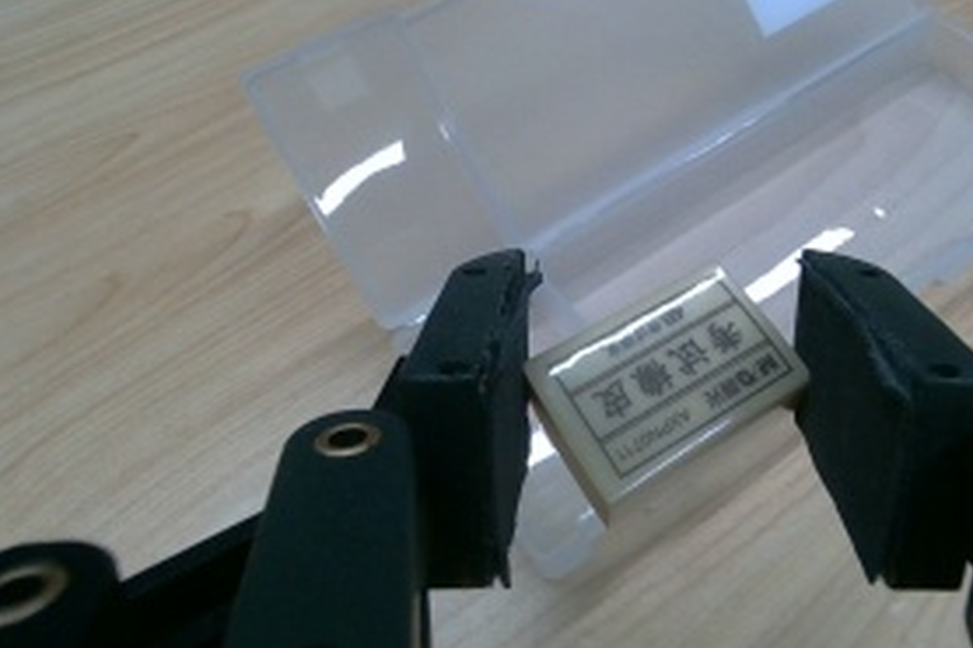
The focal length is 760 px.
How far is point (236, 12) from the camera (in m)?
0.314
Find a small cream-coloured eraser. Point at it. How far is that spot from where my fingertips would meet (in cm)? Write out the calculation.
Where the fingertips would meet: pixel (653, 320), depth ~ 11.4 cm
Small cream-coloured eraser: pixel (684, 366), depth ~ 9.2 cm
Ahead = object depth - fingertip depth = 9.2 - 11.4 = -2.2 cm
Right of the fingertips ~ 0.2 cm
Down from the fingertips ~ 0.4 cm
Total distance = sqrt(ahead**2 + right**2 + down**2) = sqrt((-2.2)**2 + 0.2**2 + 0.4**2) = 2.2 cm
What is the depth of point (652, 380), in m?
0.090
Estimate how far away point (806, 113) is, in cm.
25.3
